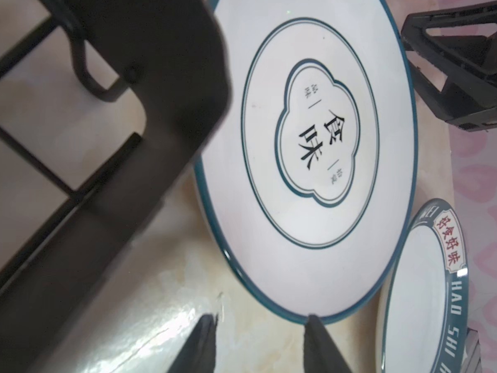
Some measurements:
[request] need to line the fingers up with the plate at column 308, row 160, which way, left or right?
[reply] Right.
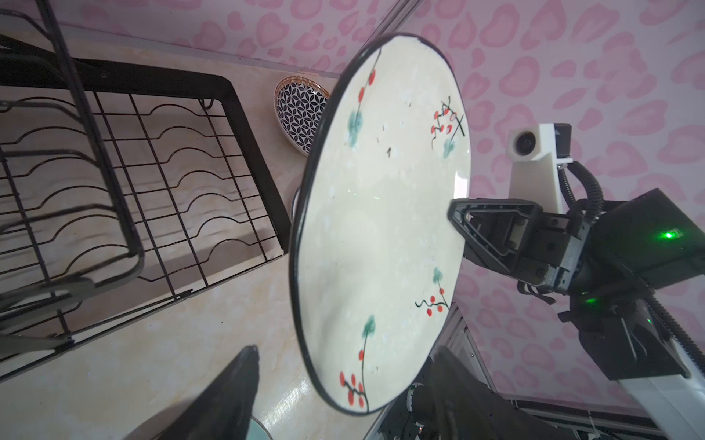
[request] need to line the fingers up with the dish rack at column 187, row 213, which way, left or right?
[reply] Left.
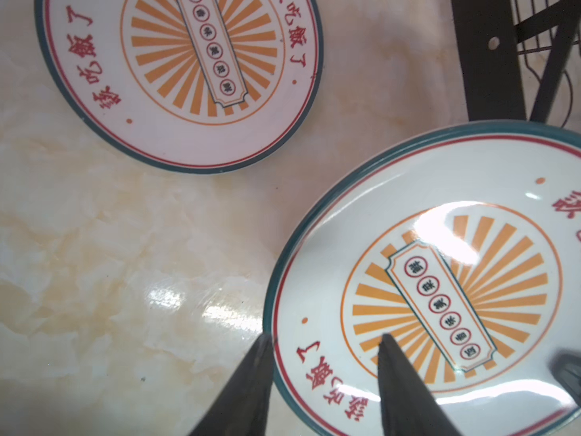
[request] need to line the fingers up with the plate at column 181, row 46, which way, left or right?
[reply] Left.
